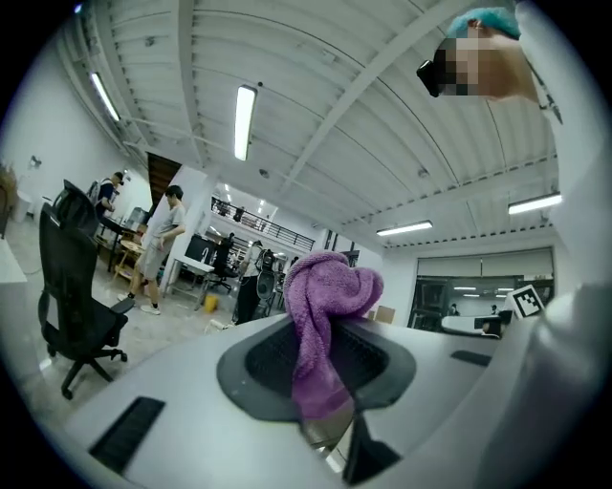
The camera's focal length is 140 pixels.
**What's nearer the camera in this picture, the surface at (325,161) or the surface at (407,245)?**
The surface at (325,161).

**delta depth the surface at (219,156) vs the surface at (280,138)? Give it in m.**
0.6 m.

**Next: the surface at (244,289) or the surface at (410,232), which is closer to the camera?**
The surface at (244,289).

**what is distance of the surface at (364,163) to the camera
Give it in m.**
1.8 m.

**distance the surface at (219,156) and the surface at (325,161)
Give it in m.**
2.2 m.

